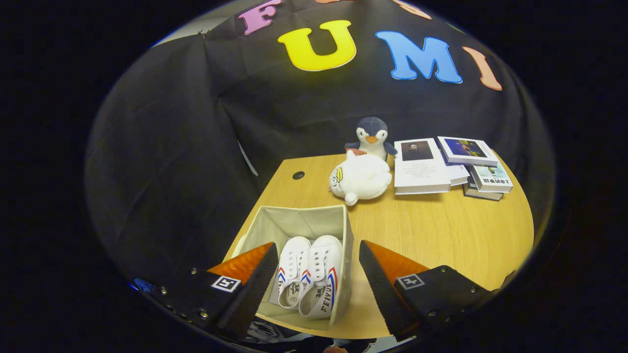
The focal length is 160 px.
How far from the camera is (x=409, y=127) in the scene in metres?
0.610

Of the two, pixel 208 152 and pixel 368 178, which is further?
pixel 208 152

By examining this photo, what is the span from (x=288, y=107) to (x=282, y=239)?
2.196 feet

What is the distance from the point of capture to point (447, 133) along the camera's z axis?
54.4cm

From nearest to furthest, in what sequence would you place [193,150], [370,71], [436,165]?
[436,165]
[370,71]
[193,150]

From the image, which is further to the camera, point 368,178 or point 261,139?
point 261,139

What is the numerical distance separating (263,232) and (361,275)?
0.869 feet

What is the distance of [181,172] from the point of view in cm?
59.6

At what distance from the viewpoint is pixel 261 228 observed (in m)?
0.341

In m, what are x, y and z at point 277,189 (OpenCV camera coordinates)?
(-0.183, 0.032, 0.705)

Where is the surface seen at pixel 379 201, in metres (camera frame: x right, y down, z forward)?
(0.187, 0.067, 0.472)

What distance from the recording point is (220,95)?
2.206ft

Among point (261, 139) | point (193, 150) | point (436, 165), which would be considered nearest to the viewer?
point (436, 165)

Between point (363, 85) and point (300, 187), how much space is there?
0.566 m

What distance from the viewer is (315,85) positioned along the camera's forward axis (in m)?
0.585

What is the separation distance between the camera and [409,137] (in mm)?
646

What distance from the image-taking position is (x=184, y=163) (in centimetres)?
60.5

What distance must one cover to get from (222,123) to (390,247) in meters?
1.039

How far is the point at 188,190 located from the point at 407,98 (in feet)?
3.809

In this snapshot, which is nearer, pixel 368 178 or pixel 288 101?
pixel 368 178

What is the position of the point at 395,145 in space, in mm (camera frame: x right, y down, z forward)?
(307, -172, 579)

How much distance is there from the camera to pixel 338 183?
0.489 meters

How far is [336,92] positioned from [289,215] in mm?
603
